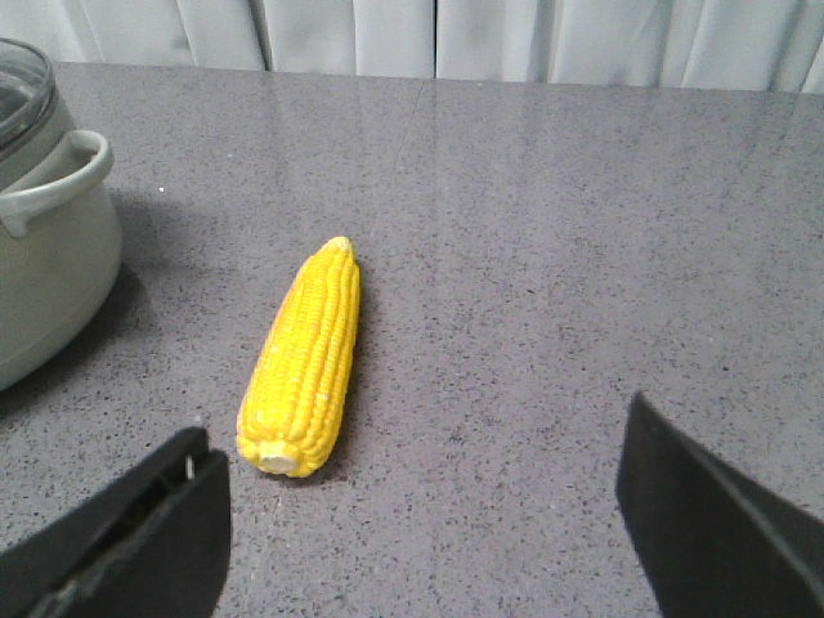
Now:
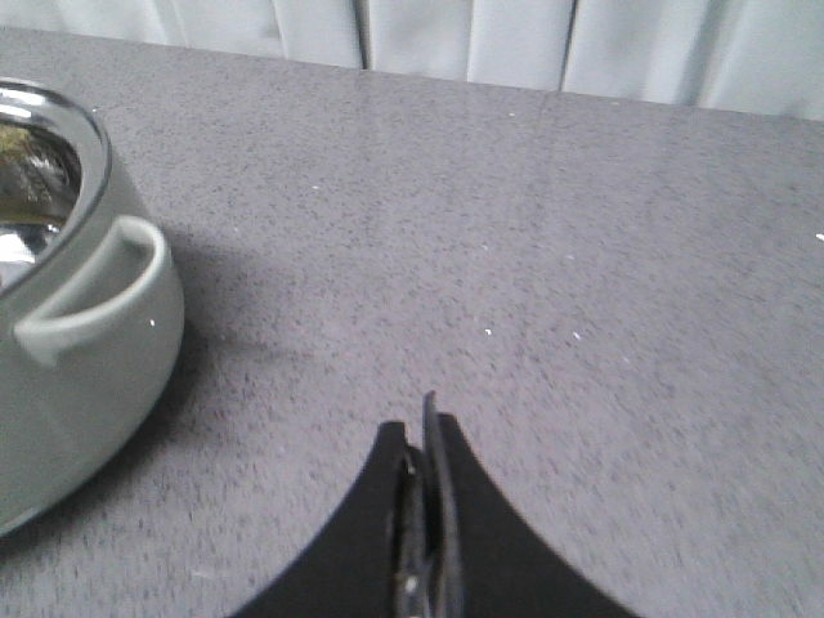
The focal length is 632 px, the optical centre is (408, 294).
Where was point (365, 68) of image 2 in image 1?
[267, 70]
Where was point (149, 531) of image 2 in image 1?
[107, 396]
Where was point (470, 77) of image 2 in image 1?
[359, 72]
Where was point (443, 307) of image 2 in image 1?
[345, 229]
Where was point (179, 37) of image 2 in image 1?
[96, 55]
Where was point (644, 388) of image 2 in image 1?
[505, 266]
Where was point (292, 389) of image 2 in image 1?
[221, 293]
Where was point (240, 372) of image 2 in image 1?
[174, 285]
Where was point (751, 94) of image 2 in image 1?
[584, 68]
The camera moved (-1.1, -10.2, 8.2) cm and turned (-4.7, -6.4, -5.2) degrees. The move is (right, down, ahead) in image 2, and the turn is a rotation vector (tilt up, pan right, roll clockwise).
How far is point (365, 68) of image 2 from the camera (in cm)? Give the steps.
In image 1: (267, 70)
Lens distortion: small
Without the rotation = (267, 70) rotated by (4.7, 6.4, 5.2) degrees = (359, 5)
Disparity in y = 5 - 68 = -63 px
Pixels from centre = 5 - 294 = -289 px
Depth = (focal length * move down - pixels from centre * move ahead) / disparity = (632 * (-10.2) - (-289) * 8.2) / (-63) = (-6446.4 - (-2369.8)) / (-63) = -4076.6 / (-63) = 64.7 cm
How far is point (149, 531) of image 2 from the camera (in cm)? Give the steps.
In image 1: (107, 396)
Lens distortion: small
Without the rotation = (107, 396) rotated by (4.7, 6.4, 5.2) degrees = (186, 317)
Disparity in y = 317 - 531 = -214 px
Pixels from centre = 317 - 294 = 23 px
Depth = (focal length * move down - pixels from centre * move ahead) / disparity = (632 * (-10.2) - 23 * 8.2) / (-214) = (-6446.4 - 188.6) / (-214) = -6635 / (-214) = 31.0 cm
